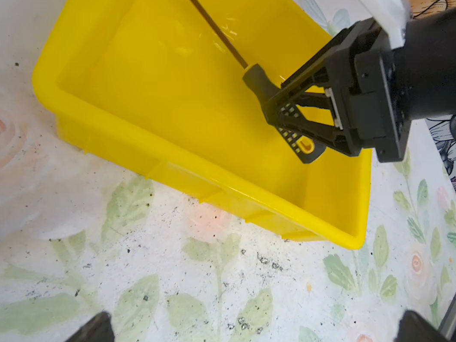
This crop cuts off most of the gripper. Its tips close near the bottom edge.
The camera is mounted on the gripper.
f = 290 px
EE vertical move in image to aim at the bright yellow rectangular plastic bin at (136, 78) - Up
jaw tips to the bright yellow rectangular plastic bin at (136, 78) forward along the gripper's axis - 7.3 in
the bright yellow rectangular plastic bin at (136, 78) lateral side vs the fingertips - Left
